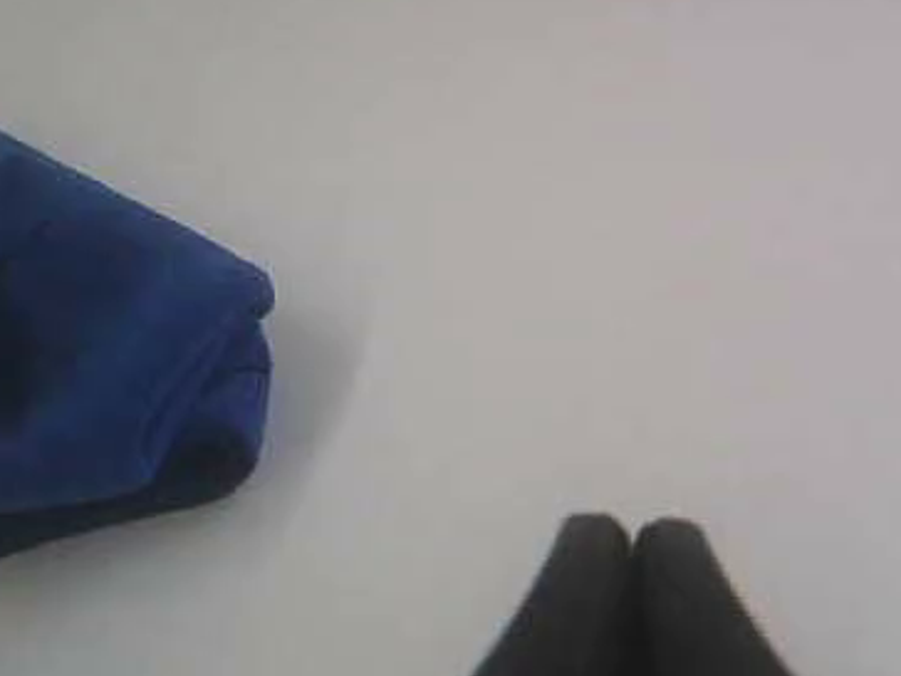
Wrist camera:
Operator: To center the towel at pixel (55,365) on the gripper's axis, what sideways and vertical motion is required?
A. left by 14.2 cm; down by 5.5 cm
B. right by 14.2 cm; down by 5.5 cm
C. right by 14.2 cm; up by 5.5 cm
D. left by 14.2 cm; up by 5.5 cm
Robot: A
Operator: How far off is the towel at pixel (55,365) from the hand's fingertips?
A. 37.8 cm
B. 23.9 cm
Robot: B
